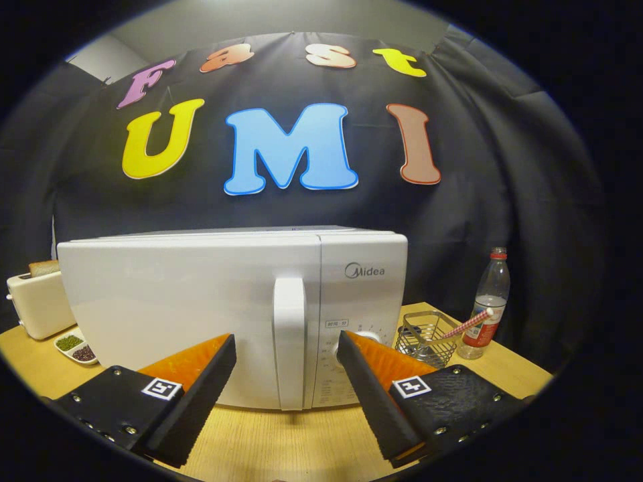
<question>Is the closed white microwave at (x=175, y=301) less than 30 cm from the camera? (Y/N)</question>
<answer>Y</answer>
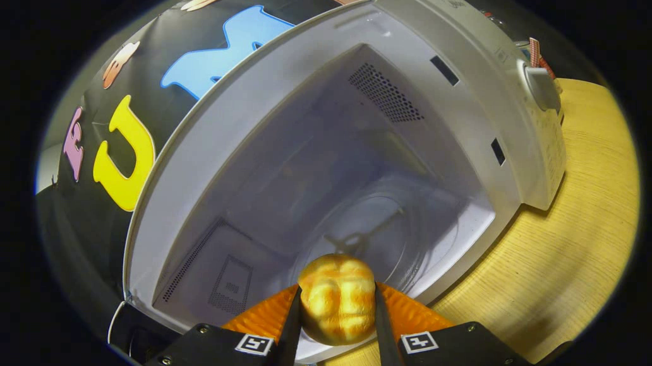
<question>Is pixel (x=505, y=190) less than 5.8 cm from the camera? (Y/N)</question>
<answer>N</answer>
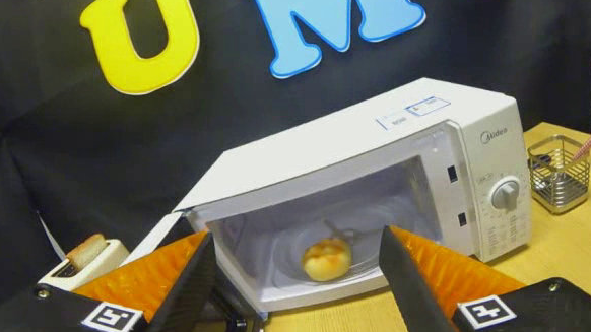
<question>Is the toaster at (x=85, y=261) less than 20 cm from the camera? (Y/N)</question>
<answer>N</answer>
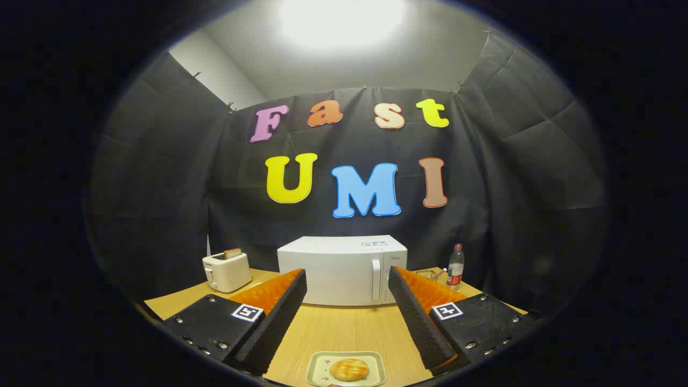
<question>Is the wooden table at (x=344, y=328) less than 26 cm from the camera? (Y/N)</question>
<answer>N</answer>
